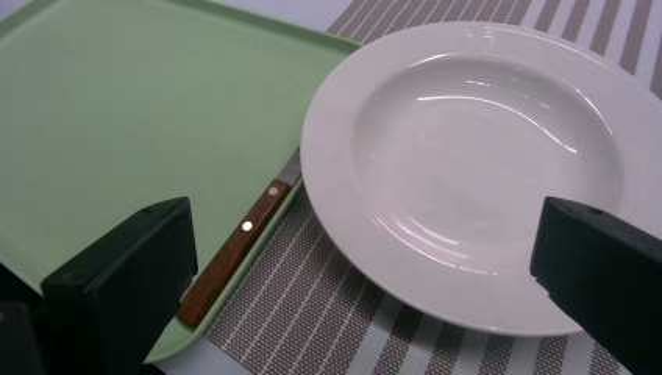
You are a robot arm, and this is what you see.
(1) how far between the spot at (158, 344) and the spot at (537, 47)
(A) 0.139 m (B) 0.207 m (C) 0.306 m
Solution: (C)
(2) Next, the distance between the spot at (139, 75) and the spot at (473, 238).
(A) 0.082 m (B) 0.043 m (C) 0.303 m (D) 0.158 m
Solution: (C)
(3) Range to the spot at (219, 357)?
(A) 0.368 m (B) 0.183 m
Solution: (B)
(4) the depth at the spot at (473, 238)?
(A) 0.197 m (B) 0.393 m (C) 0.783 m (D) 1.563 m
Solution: (A)
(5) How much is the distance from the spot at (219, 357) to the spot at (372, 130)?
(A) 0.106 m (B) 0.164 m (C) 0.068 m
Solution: (B)
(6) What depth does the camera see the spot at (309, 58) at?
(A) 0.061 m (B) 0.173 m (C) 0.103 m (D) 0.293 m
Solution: (D)
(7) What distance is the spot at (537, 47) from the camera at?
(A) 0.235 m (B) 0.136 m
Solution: (A)
